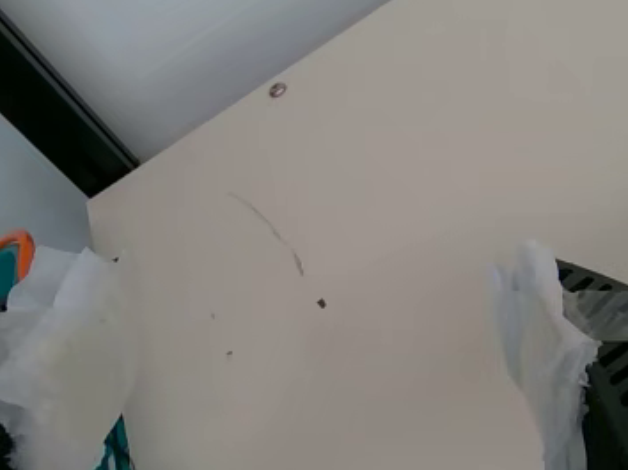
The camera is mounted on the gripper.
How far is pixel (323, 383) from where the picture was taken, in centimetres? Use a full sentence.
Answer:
The camera sees pixel (323, 383) at a depth of 34.3 centimetres.
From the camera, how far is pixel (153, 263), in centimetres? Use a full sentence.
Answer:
The distance between the lens and pixel (153, 263) is 46.4 centimetres.
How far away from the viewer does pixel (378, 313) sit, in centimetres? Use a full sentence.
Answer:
Pixel (378, 313) has a depth from the camera of 35.5 centimetres.
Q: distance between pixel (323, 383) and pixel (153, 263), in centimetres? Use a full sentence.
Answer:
The segment joining pixel (323, 383) and pixel (153, 263) has a length of 17.2 centimetres.
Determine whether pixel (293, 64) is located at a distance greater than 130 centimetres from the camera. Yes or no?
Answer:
no
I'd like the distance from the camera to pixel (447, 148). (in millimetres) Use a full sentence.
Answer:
Pixel (447, 148) is at a depth of 407 millimetres.
